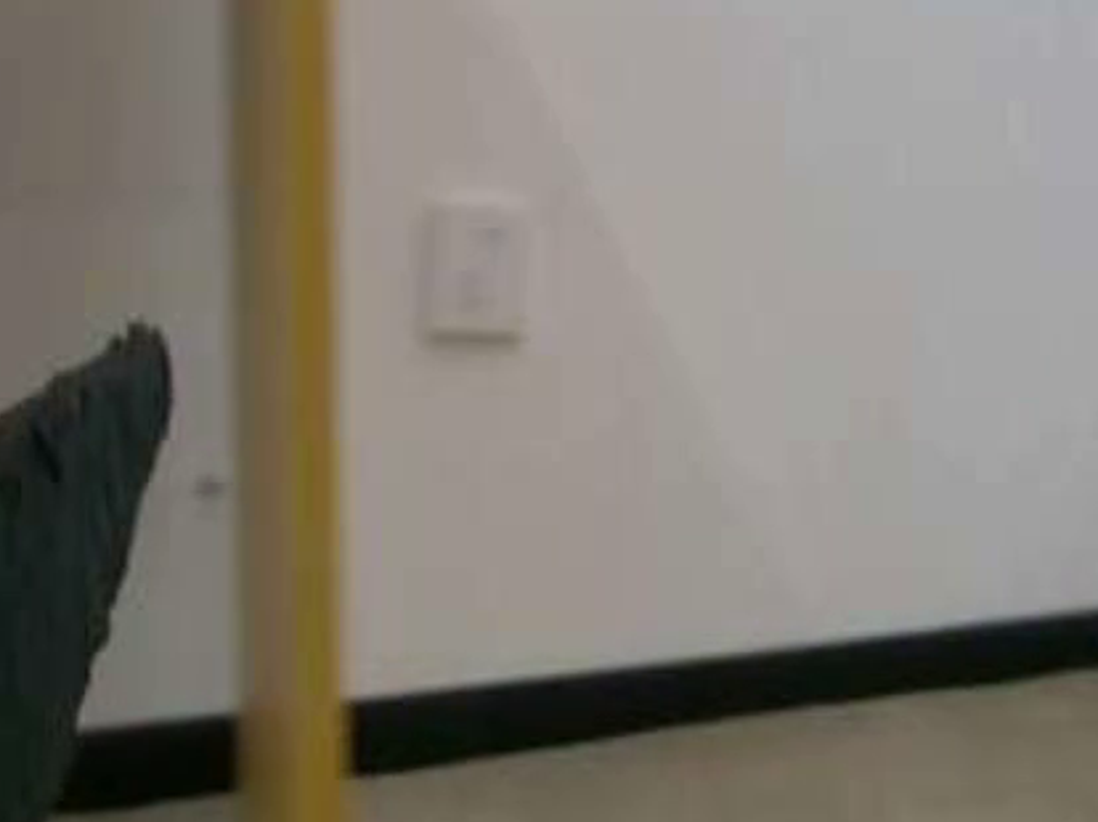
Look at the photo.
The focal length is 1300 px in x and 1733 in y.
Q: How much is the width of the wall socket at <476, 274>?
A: 8.9 centimeters
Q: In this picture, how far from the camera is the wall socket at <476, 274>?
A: I'd say 111.7 centimeters.
